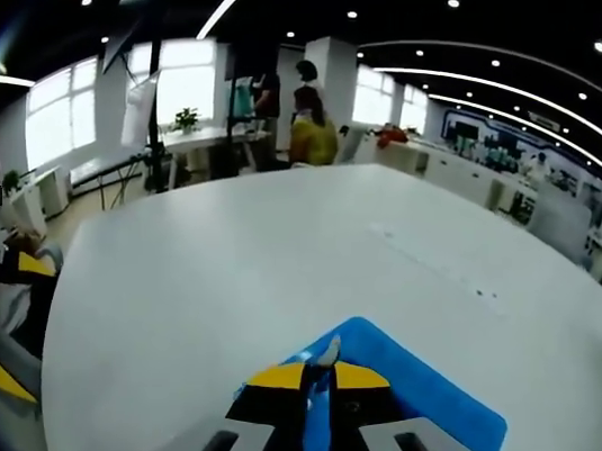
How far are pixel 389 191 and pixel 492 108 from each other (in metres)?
5.67

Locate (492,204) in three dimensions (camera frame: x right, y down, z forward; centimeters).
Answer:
(206.6, -28.9, 197.8)

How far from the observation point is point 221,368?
0.594ft

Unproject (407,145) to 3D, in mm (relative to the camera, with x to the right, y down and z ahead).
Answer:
(1290, -1010, 2608)

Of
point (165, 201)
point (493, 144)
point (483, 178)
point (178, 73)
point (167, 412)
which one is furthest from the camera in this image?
point (493, 144)

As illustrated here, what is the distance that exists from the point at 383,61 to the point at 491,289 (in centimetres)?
531.6

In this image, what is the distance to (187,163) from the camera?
8.472 ft

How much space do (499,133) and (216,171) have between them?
506.2 centimetres

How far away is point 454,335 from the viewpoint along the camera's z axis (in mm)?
216

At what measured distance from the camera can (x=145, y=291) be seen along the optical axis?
0.26 metres

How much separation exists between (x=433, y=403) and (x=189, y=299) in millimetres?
275

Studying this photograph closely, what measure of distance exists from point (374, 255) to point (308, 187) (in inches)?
13.06

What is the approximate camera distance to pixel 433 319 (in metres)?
0.24

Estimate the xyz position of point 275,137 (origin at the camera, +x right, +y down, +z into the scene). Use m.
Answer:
(-0.282, -0.935, 2.408)

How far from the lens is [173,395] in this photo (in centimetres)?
14.6

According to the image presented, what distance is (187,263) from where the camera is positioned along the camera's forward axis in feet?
1.04

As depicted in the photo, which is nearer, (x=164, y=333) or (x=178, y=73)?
(x=164, y=333)

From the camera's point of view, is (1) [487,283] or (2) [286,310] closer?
(2) [286,310]

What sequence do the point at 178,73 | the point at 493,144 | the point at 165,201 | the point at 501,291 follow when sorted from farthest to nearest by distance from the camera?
the point at 493,144, the point at 178,73, the point at 165,201, the point at 501,291

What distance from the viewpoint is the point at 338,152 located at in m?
1.74

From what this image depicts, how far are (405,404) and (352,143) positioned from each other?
1.77 meters

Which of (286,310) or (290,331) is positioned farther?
(286,310)

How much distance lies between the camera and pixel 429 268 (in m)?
0.34
